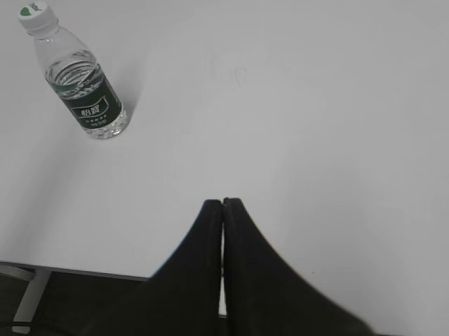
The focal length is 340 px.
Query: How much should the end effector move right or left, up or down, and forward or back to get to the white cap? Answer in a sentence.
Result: The end effector reaches the white cap with its fingertips after moving 159mm left, 57mm up and 236mm forward.
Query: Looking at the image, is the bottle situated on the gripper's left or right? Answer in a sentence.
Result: Aligning the TCP with the bottle requires a shift to the left.
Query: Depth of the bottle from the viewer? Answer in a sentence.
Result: Relative to the camera, the bottle sits at a depth of 355mm.
